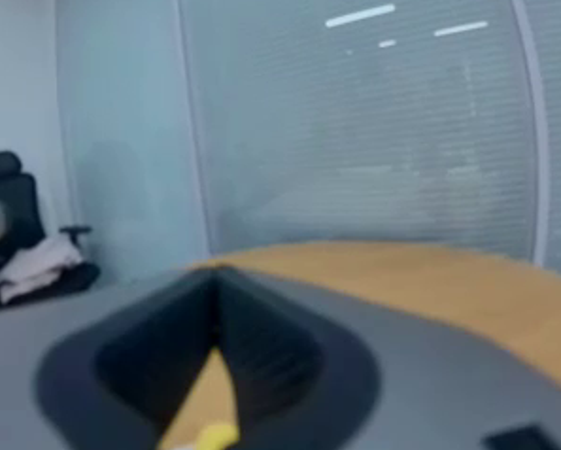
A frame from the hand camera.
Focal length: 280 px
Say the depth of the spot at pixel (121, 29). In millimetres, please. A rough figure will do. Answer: Approx. 958 mm.
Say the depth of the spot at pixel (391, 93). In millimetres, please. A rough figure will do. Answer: Approx. 704 mm.
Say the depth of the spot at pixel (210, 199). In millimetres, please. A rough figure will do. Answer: Approx. 1058 mm.
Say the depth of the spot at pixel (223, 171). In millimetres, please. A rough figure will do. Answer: Approx. 994 mm.
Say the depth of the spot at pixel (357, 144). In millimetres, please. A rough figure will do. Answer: Approx. 788 mm.
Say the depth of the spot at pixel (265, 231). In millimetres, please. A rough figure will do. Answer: Approx. 1004 mm.
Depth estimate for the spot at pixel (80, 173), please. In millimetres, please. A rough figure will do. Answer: Approx. 1400 mm.
